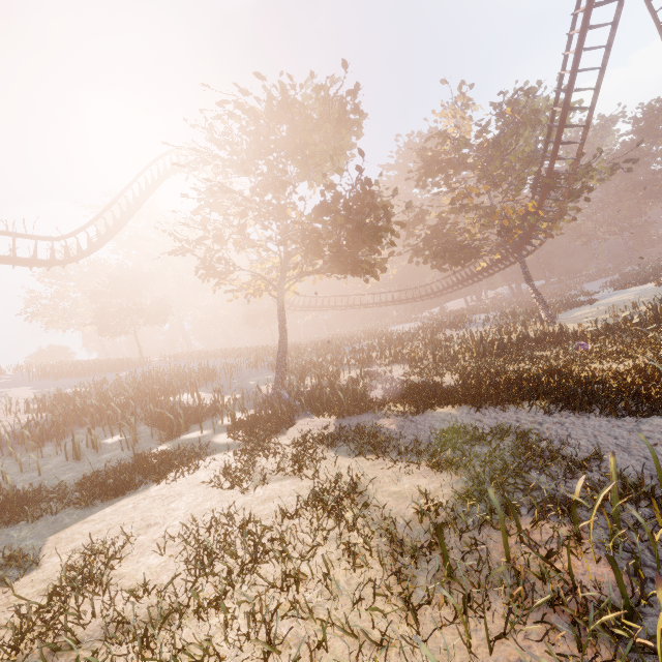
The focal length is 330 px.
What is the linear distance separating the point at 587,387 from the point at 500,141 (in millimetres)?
21553

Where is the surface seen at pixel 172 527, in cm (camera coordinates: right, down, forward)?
(-325, 401, 677)

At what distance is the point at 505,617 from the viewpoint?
11.1 ft

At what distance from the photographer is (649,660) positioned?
2.96 m

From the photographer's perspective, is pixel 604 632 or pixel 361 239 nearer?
pixel 604 632

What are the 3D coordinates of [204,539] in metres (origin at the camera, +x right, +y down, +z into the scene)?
(-2.28, 3.75, 5.96)

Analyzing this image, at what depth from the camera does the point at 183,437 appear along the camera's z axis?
492 inches

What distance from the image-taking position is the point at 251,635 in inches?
158

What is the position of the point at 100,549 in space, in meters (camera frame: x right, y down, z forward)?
(-4.18, 3.97, 6.01)

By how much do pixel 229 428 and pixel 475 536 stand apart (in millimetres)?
9980

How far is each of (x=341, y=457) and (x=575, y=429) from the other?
18.6 ft

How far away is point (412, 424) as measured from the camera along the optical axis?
10.3 metres

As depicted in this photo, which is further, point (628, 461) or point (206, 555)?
point (628, 461)

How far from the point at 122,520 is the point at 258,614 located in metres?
4.77

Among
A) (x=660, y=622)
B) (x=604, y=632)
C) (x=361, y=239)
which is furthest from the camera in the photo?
(x=361, y=239)

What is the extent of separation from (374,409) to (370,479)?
495 centimetres

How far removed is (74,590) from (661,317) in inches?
992

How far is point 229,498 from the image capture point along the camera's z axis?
24.9 feet

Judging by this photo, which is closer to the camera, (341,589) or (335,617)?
(335,617)

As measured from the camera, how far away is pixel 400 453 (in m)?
8.22

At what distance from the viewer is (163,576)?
5.34 metres

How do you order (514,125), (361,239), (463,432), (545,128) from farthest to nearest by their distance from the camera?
(545,128) > (514,125) > (361,239) > (463,432)

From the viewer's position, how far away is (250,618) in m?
4.26
